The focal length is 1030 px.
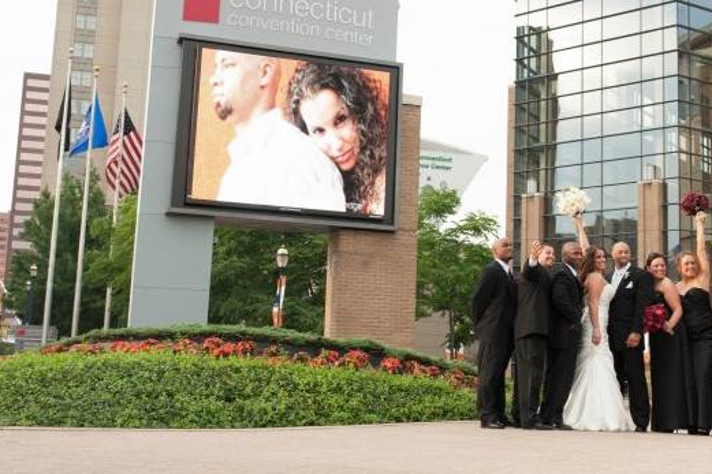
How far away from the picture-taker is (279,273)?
1135 inches

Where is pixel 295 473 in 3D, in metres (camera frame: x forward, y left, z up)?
(6.96, 0.40, -1.58)

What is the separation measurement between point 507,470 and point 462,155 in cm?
6452

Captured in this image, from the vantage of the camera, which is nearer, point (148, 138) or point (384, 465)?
point (384, 465)

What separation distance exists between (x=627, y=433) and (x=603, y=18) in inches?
1650

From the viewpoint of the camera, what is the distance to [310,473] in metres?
6.96

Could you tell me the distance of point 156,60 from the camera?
2018 centimetres

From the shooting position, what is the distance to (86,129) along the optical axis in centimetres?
3050

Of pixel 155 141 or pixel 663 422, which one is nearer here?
pixel 663 422

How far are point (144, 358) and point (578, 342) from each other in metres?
5.50

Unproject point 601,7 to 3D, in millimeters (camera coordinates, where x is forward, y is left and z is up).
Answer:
(50095, -12175, 11373)

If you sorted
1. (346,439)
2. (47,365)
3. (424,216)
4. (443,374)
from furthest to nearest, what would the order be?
(424,216) > (443,374) > (47,365) > (346,439)

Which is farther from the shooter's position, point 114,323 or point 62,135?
point 114,323

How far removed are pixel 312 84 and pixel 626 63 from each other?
3143 cm

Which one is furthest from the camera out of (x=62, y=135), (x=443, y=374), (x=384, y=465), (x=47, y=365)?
(x=62, y=135)

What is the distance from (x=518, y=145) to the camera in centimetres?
5346

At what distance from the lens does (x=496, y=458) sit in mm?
7976

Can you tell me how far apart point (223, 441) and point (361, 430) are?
2.17 meters

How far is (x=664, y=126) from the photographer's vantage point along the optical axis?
46.9 meters

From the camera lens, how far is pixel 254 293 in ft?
103

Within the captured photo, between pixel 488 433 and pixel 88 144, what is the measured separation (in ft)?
72.1

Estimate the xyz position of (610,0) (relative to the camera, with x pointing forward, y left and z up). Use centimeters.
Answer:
(4981, -1252, 1165)

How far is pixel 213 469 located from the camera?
23.6 feet
